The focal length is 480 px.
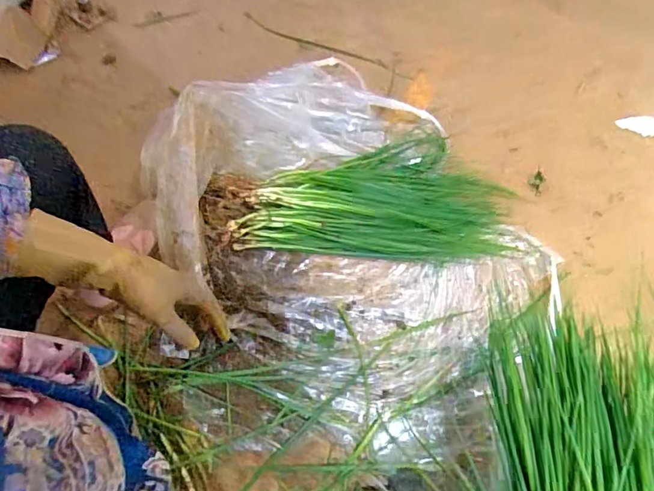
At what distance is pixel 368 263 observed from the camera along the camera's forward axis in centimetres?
89.0

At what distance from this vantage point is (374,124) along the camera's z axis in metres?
1.004

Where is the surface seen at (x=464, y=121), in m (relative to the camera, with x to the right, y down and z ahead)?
(0.292, -0.263, 1.021)

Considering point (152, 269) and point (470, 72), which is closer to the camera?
point (152, 269)

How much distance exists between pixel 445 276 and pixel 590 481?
0.454 m

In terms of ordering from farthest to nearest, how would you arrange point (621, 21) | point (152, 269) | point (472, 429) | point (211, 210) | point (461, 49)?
1. point (621, 21)
2. point (461, 49)
3. point (211, 210)
4. point (472, 429)
5. point (152, 269)

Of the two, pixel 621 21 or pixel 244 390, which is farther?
pixel 621 21

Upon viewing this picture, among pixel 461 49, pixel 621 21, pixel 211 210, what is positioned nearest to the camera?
pixel 211 210

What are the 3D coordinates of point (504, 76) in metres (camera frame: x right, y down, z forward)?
(0.373, -0.355, 1.008)

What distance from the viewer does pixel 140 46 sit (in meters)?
1.131

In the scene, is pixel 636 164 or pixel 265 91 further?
pixel 636 164

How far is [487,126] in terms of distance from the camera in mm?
1013

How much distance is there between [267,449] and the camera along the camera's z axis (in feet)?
2.458

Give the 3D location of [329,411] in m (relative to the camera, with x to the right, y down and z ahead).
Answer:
(0.004, 0.268, 0.774)

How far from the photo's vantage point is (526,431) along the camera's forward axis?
0.565 metres

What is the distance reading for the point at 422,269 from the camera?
898 millimetres

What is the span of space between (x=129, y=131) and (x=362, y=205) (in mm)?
577

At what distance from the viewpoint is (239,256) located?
34.61 inches

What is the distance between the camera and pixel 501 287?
90.0cm

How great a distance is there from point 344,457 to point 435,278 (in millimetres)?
351

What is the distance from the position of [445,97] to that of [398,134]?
0.128 meters

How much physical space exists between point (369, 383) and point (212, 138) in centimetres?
52.0

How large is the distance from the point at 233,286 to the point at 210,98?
13.37 inches
